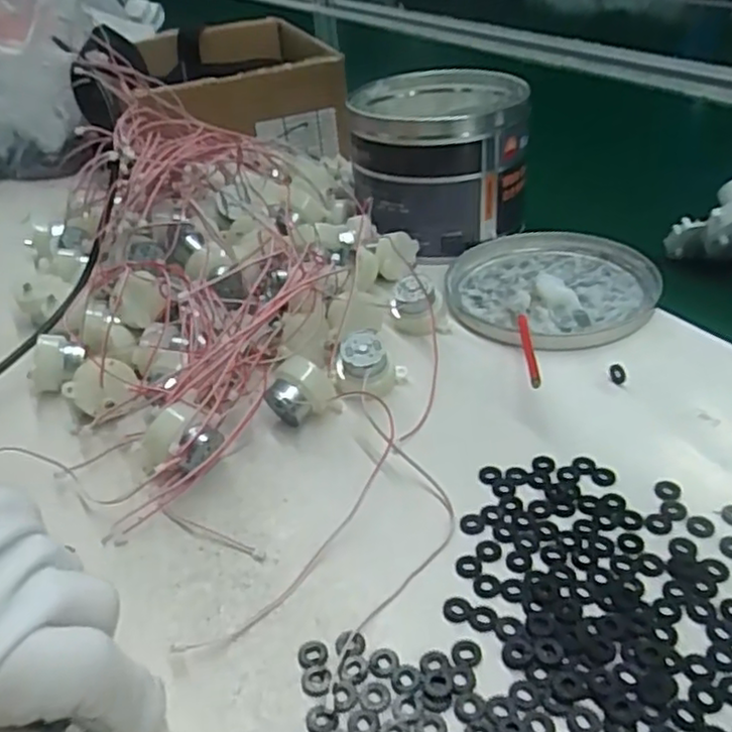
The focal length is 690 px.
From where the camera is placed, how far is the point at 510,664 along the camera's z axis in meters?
0.24

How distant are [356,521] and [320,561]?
0.02 metres

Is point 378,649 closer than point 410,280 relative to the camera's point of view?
Yes

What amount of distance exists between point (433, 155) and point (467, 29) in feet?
3.07

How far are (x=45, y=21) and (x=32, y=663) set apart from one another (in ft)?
2.04

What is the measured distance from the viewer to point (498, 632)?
253 mm

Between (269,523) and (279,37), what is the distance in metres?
0.57

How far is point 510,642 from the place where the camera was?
249 millimetres

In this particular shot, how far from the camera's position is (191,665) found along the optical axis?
250mm

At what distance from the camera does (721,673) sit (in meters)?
0.23

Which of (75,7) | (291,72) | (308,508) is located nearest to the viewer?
(308,508)

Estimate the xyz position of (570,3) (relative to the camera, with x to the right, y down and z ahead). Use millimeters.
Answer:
(466, -828, 1584)

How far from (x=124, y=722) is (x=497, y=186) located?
0.38 meters

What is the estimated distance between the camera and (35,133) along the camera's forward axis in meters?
0.72

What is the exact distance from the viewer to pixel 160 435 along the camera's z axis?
1.076 feet

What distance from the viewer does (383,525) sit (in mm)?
298

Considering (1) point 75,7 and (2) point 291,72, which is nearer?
(2) point 291,72

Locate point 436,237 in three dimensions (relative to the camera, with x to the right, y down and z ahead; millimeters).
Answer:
(49, -90, 485)

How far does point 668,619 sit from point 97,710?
194 millimetres

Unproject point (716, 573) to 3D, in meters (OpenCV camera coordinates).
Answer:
(0.134, 0.079, 0.266)

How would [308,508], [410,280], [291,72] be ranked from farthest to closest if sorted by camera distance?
[291,72]
[410,280]
[308,508]

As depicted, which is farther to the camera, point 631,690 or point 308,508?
point 308,508

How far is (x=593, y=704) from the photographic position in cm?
22.8
